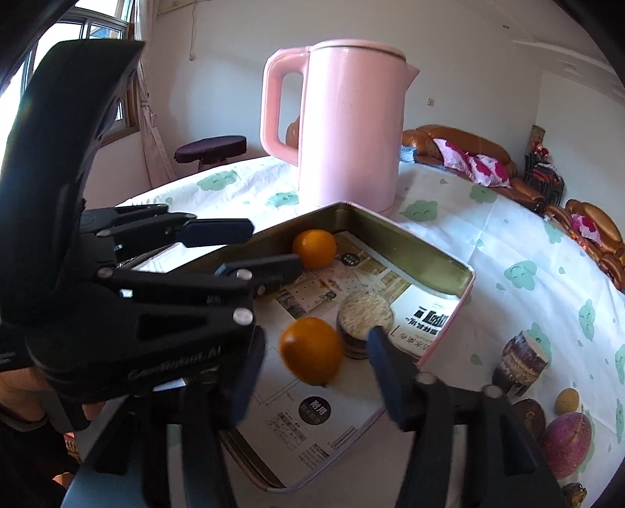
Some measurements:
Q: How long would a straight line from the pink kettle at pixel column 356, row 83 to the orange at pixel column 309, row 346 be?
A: 24.9 centimetres
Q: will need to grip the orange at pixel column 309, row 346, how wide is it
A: 3.4 centimetres
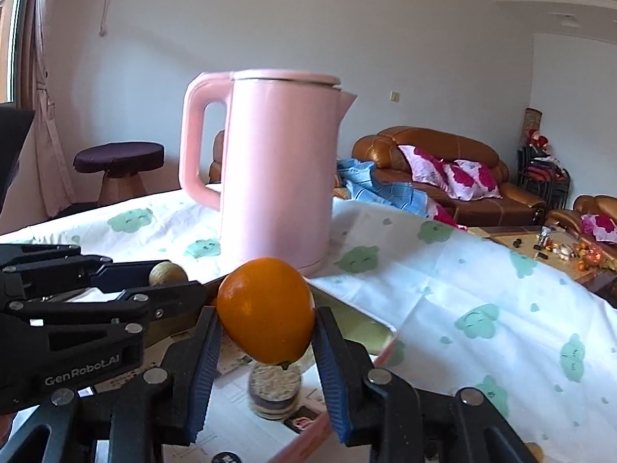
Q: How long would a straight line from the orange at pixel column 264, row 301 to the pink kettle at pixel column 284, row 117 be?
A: 23.4 centimetres
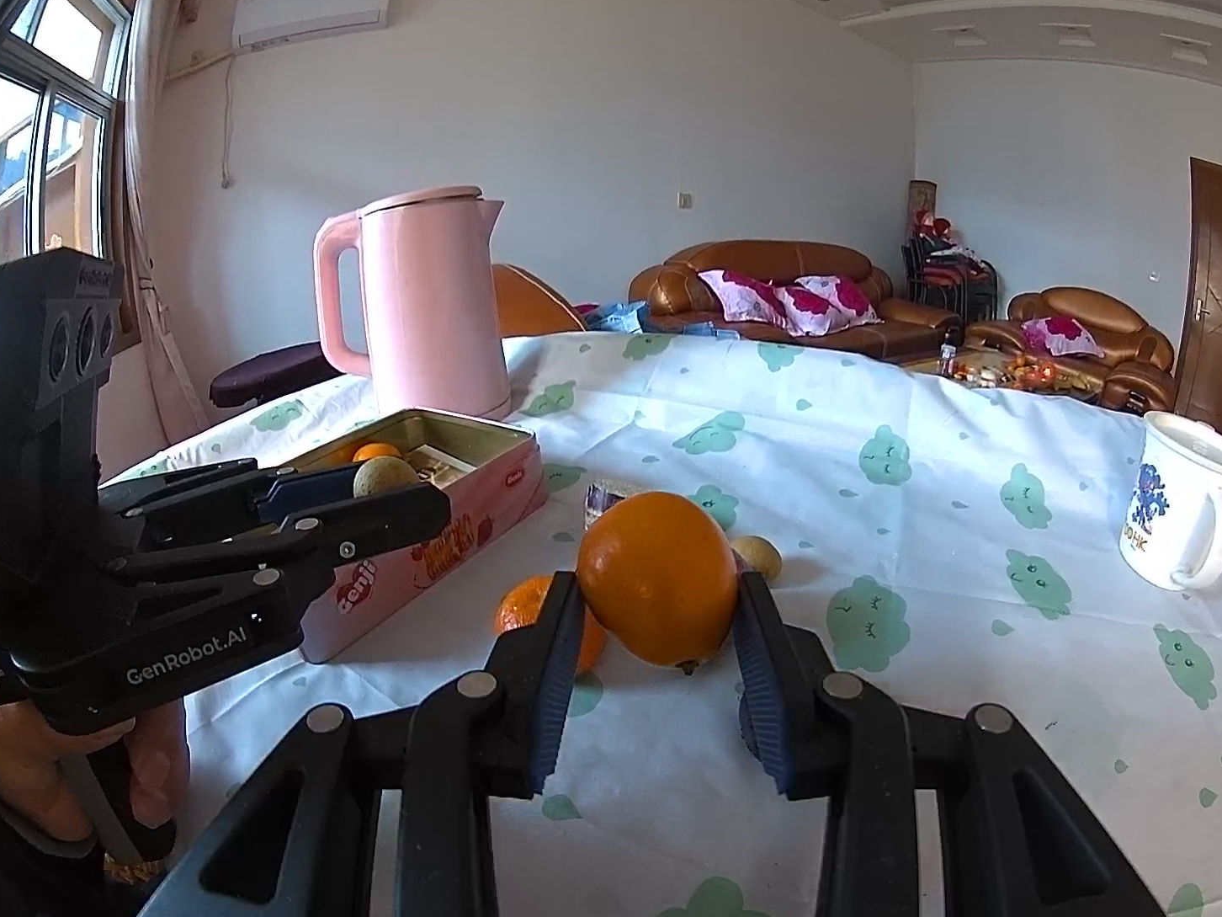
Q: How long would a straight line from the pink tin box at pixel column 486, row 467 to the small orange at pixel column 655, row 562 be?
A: 21.0 centimetres
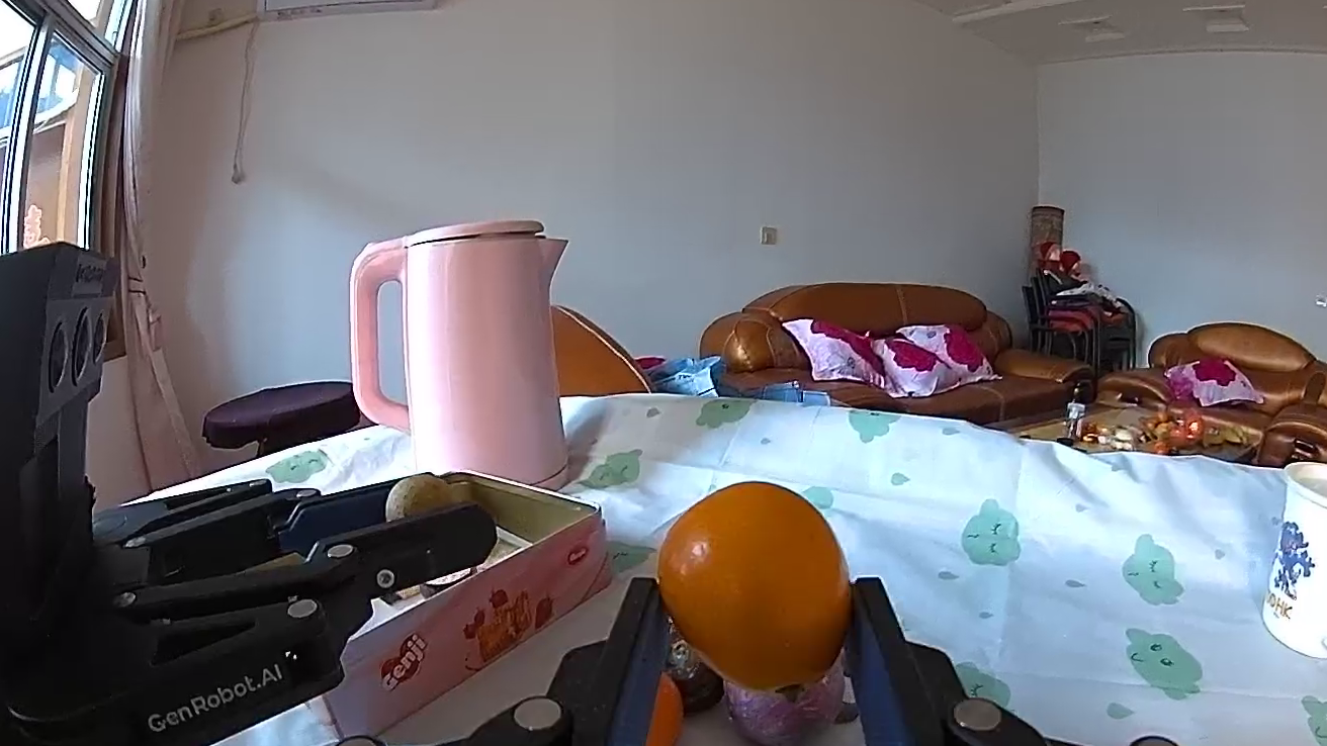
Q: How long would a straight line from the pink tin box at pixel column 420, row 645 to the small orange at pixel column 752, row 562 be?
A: 20.7 centimetres
